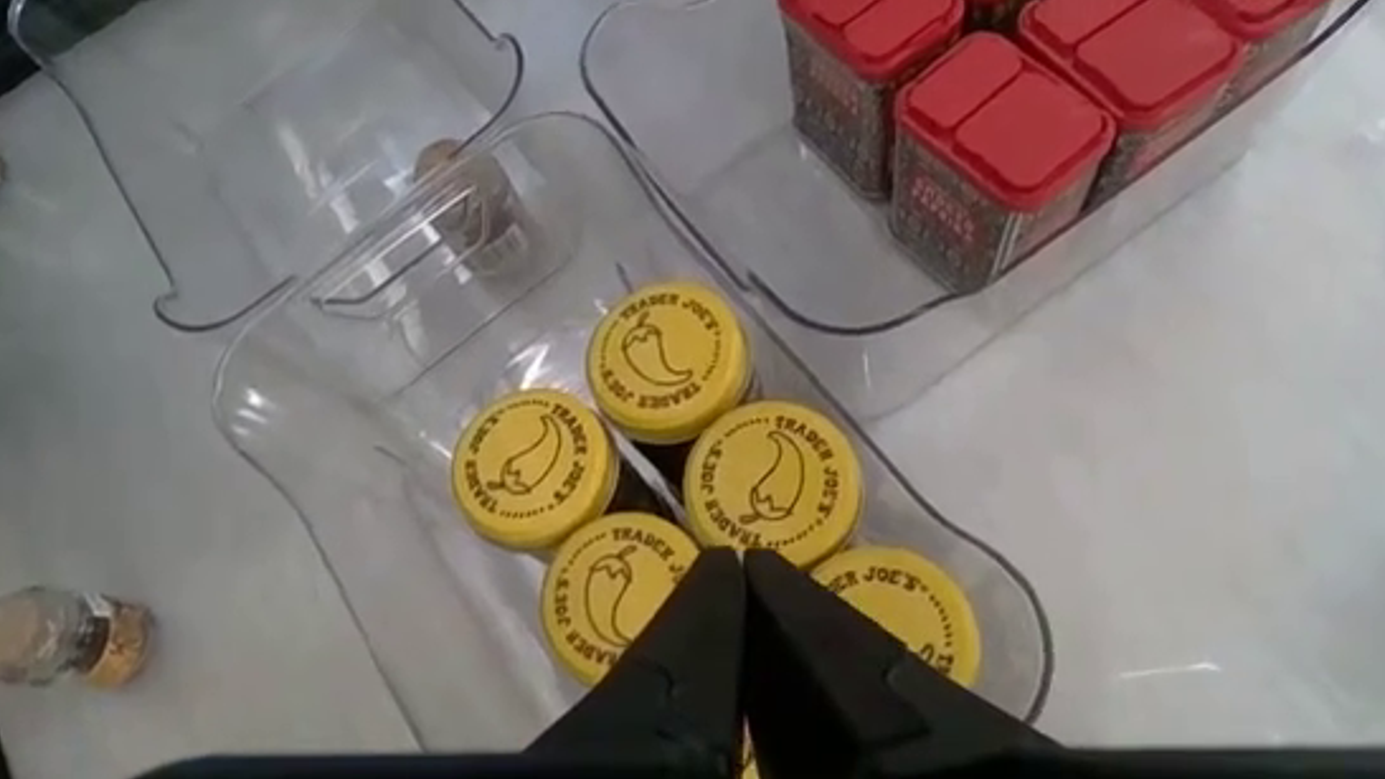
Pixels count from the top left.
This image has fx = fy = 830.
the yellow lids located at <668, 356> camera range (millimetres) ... 250
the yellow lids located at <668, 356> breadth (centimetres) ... 5.0
